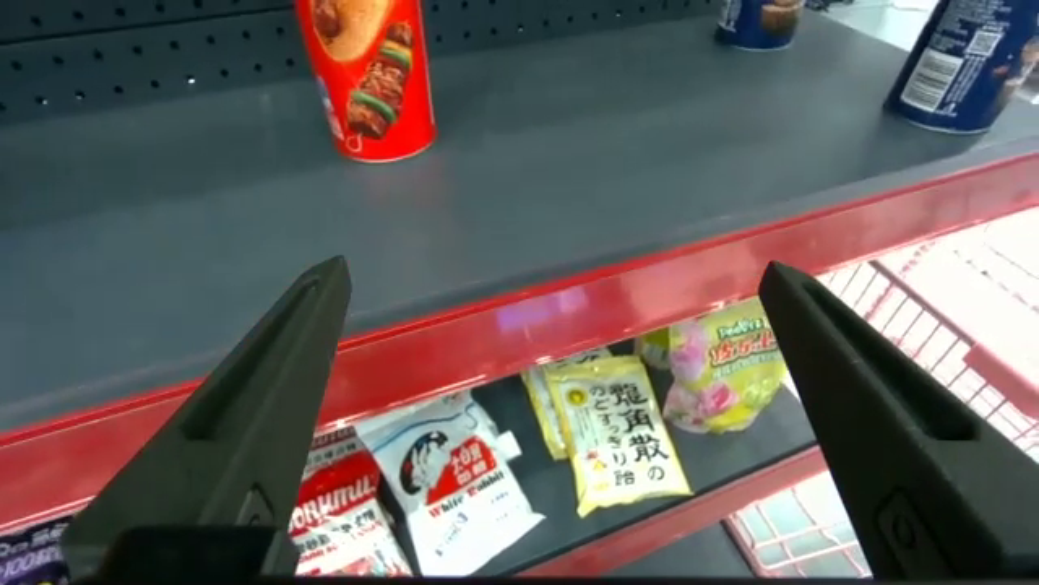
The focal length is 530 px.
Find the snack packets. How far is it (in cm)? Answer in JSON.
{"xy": [616, 431], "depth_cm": 63.7}
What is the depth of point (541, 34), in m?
0.484
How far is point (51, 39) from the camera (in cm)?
36.7
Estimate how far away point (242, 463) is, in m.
0.076
